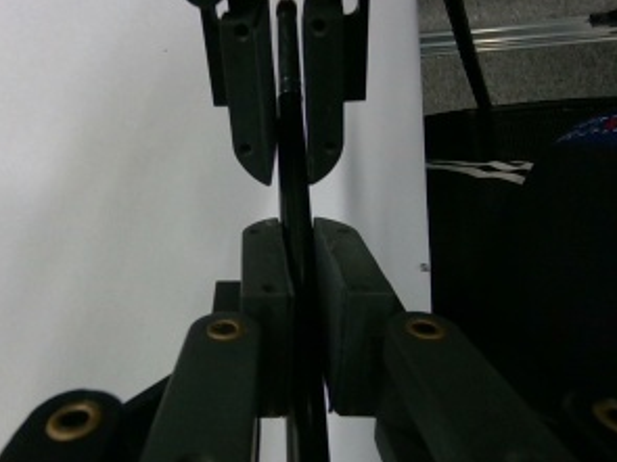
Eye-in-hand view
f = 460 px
### Assess if the point at <316, 61> is at a larger distance from the camera than the point at <72, 358>.
a: No b: Yes
a

### How distant is the point at <82, 333> from the point at <375, 320>?
a: 347mm b: 212mm c: 130mm
c

### Estimate how far from the lens the point at <229, 256> is.
a: 615mm b: 172mm c: 325mm
b

### Looking at this photo, what's the depth of the point at <375, 320>?
a: 184mm b: 117mm c: 287mm d: 75mm
d

### Give me the range from the camera to the point at <237, 147>.
a: 73mm b: 170mm c: 112mm
c

### What's the as-the-crow-flies distance from the point at <229, 256> to the point at <72, 358>?
a: 68mm b: 43mm c: 27mm
a

### I want to know how far the point at <316, 61> is from the point at <417, 241>.
a: 176mm b: 89mm
b

### Guess how far the point at <417, 241> is from the lens.
a: 167mm b: 84mm
a

